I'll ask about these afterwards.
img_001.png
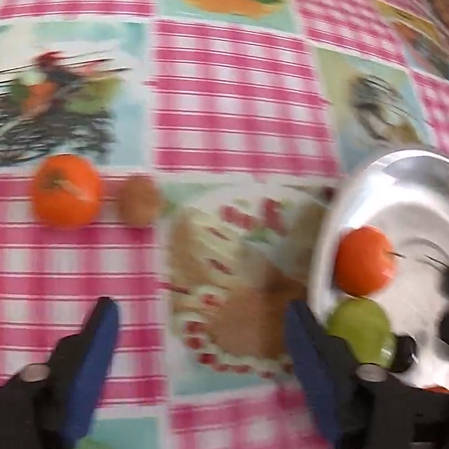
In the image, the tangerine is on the left.
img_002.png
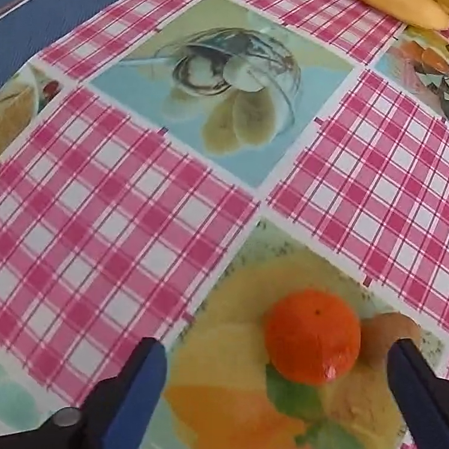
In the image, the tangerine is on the right.
